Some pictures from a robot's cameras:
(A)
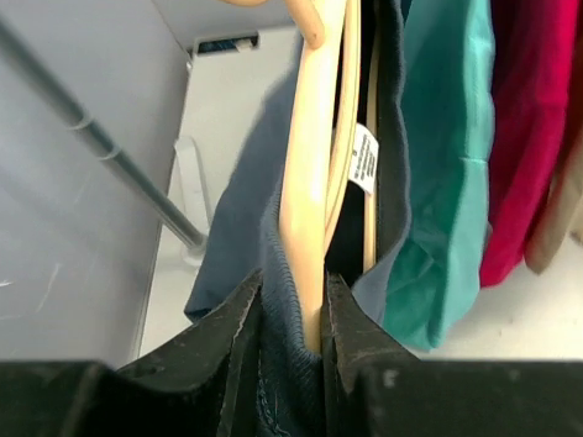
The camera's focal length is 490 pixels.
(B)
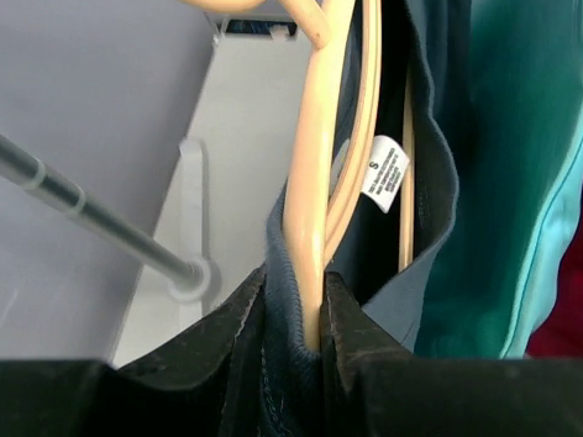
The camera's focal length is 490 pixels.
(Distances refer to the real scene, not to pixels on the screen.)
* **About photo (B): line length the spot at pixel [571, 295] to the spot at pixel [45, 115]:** 462 millimetres.
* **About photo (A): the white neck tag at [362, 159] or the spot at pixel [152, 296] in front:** The white neck tag at [362, 159].
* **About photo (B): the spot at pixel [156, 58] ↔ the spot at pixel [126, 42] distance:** 63 millimetres.
